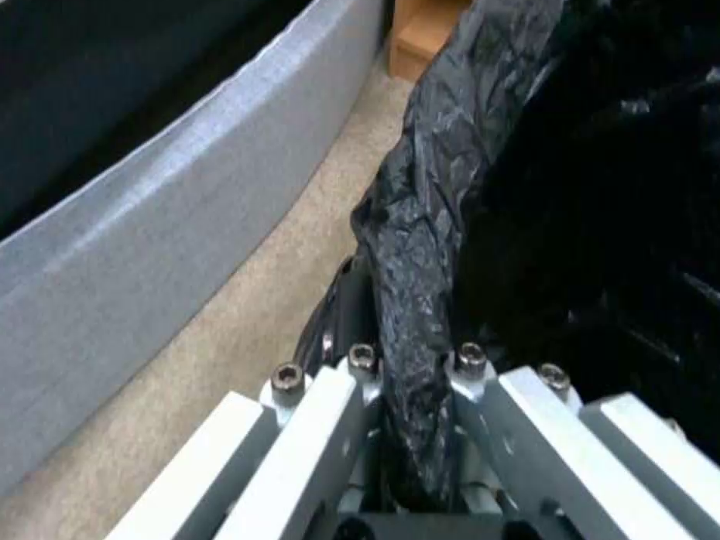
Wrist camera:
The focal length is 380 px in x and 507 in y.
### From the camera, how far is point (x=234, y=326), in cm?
Measured from the camera, point (x=234, y=326) is 49.4 cm away.

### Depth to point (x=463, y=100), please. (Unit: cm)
Relative to the camera, point (x=463, y=100) sits at a depth of 12.3 cm.

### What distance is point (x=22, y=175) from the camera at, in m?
Point (x=22, y=175) has a depth from the camera of 0.293 m.

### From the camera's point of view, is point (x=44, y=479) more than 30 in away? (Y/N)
N

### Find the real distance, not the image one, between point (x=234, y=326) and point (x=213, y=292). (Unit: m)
The distance separating point (x=234, y=326) and point (x=213, y=292) is roughly 0.047 m.

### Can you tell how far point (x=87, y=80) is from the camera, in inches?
The range from the camera to point (x=87, y=80) is 12.3 in.

